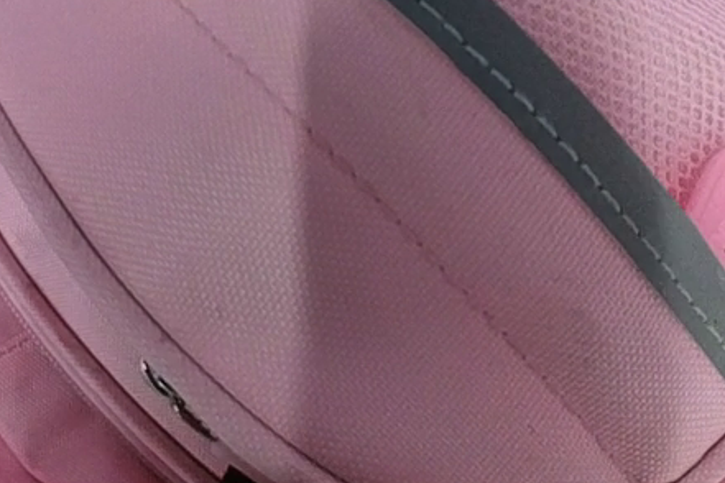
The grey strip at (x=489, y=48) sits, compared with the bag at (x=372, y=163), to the right in the photo.
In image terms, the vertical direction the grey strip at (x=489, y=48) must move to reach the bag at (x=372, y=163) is down.
